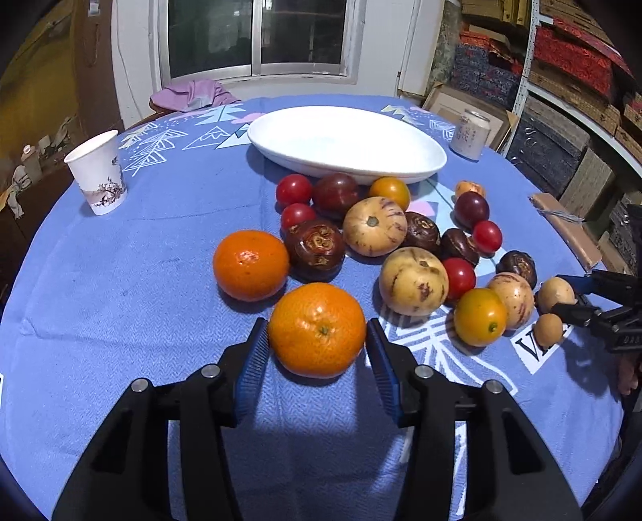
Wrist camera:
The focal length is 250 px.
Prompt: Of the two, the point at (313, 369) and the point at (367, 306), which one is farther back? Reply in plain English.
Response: In this photo, of the point at (313, 369) and the point at (367, 306), the more distant one is the point at (367, 306).

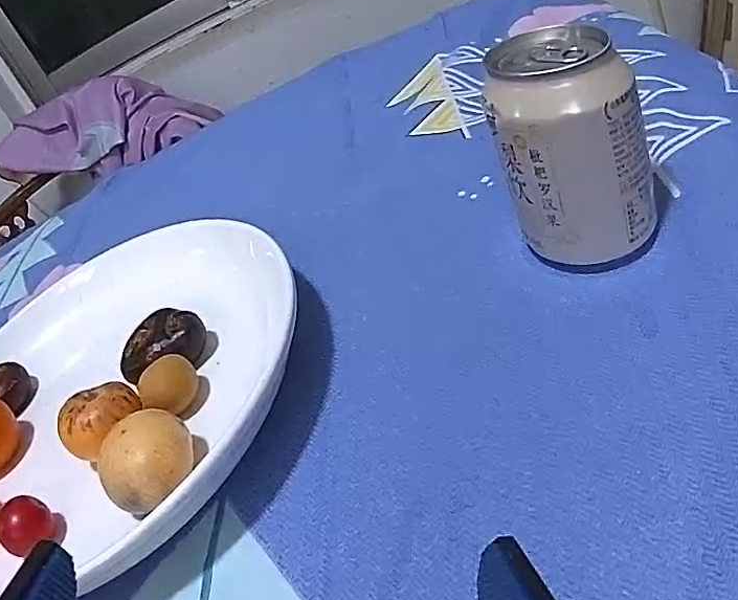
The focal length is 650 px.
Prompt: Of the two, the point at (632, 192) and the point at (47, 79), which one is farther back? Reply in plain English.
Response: In this photo, of the point at (632, 192) and the point at (47, 79), the more distant one is the point at (47, 79).

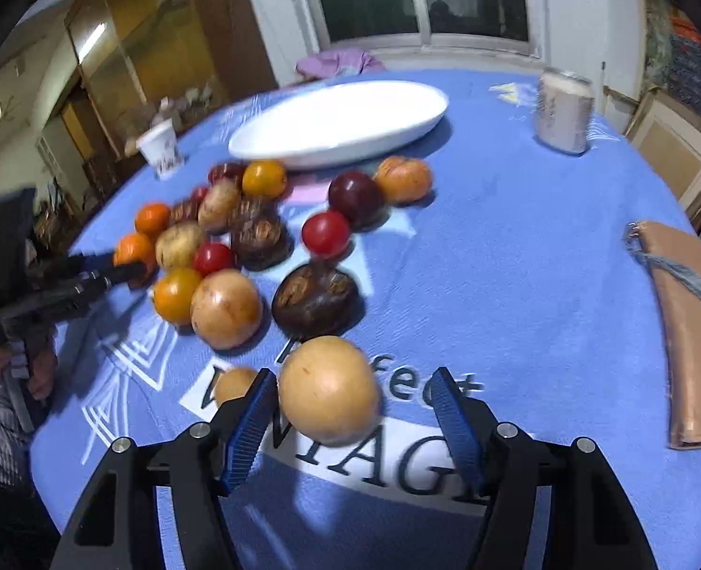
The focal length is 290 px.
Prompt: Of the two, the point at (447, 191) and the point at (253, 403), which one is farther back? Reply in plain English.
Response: In this photo, of the point at (447, 191) and the point at (253, 403), the more distant one is the point at (447, 191).

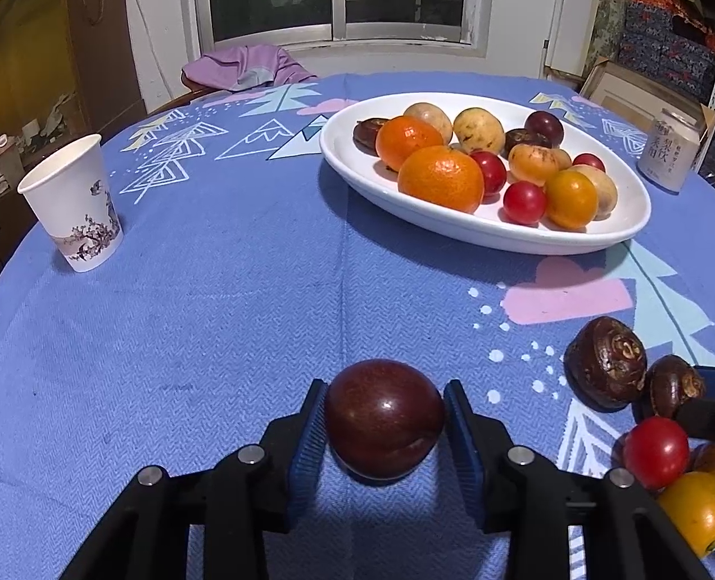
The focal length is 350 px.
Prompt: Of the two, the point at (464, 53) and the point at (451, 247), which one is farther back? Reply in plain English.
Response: In this photo, of the point at (464, 53) and the point at (451, 247), the more distant one is the point at (464, 53).

